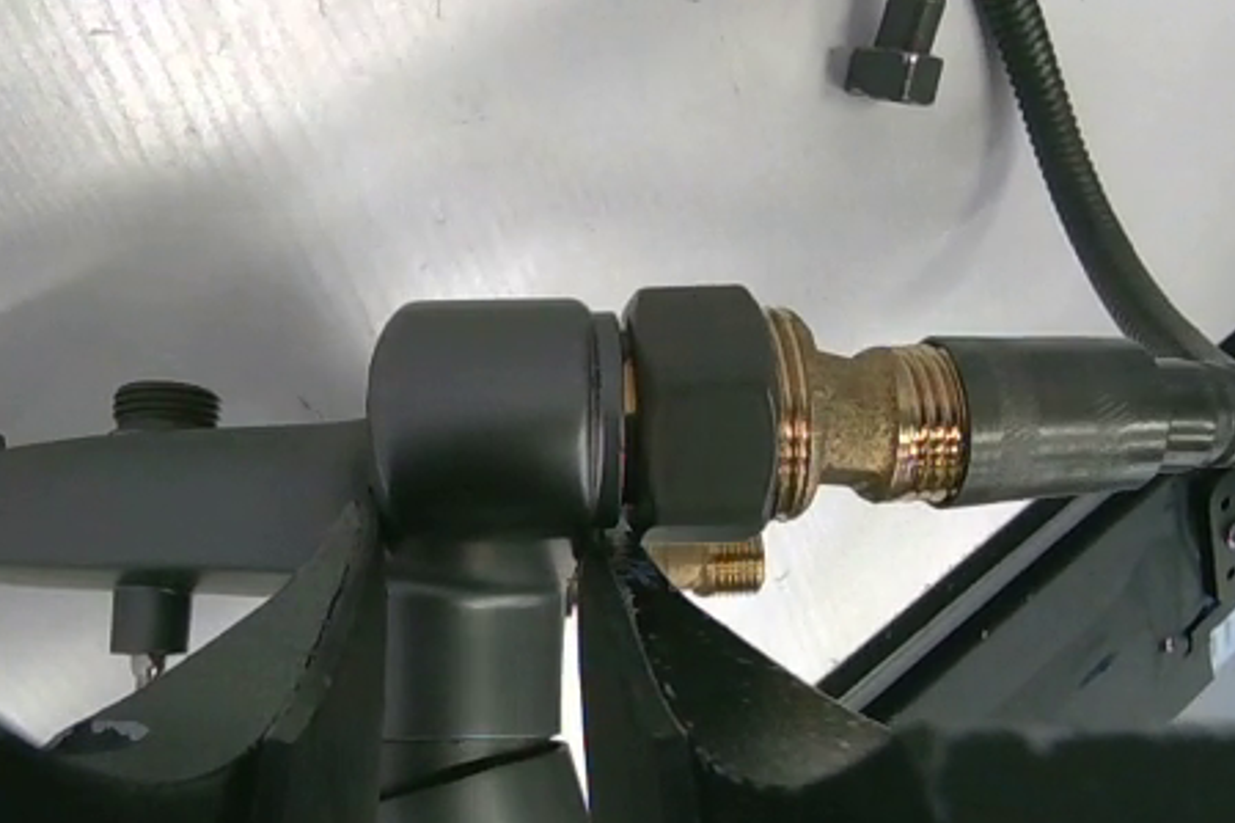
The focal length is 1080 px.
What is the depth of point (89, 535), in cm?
16.4
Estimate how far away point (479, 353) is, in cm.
12.7
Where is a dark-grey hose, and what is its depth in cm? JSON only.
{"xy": [1156, 414], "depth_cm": 15.8}
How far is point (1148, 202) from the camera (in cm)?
37.8
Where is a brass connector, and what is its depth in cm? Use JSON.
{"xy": [854, 430], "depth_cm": 13.9}
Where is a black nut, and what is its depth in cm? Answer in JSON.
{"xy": [713, 439], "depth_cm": 12.8}
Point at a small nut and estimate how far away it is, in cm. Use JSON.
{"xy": [895, 70], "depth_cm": 28.5}
